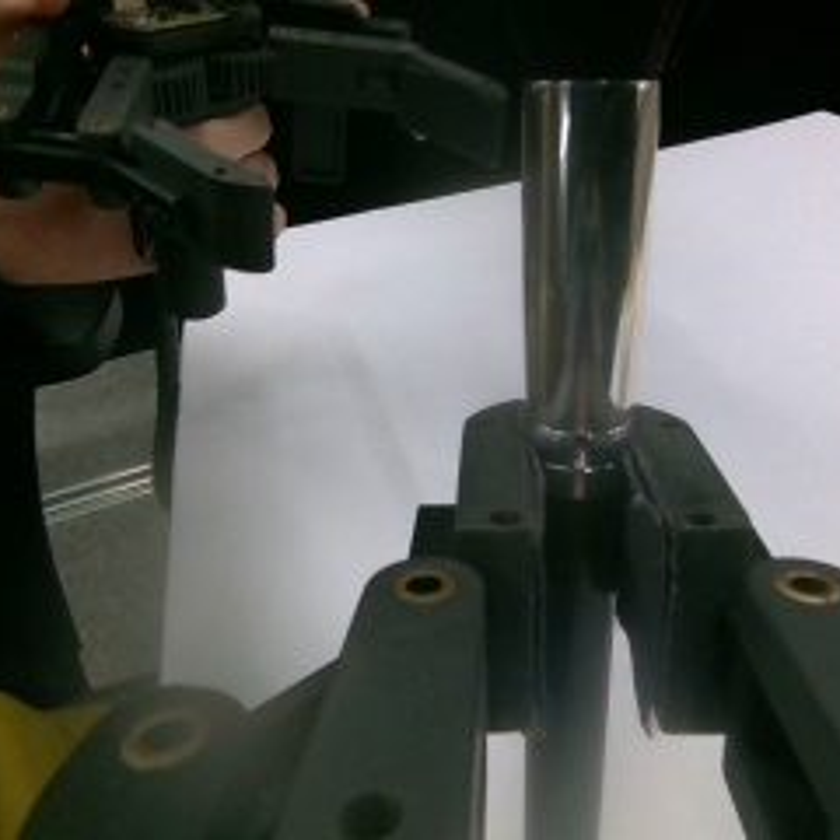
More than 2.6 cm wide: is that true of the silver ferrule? No.
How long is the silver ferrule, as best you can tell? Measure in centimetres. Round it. Somewhere around 4 cm.
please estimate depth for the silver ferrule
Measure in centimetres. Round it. It's 8 cm away.
